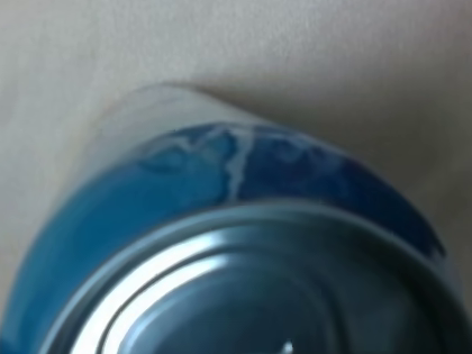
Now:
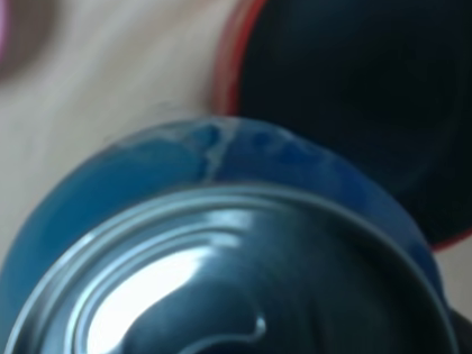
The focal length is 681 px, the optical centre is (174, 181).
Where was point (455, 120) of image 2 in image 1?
out of view
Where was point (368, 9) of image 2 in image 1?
out of view
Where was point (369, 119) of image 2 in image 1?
out of view
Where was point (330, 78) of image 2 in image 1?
out of view
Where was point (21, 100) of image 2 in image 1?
out of view
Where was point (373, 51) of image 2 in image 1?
out of view
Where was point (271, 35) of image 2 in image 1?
out of view
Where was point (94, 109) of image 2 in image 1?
out of view
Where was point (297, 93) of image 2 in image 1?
out of view
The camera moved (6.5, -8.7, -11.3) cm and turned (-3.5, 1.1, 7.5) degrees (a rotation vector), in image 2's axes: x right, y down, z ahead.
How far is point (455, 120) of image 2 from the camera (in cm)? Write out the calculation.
Same point in image 1: out of view, so can't triangulate
Estimated depth ≈ 35.2 cm
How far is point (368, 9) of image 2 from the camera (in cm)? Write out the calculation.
Same point in image 1: out of view, so can't triangulate
Estimated depth ≈ 34.3 cm
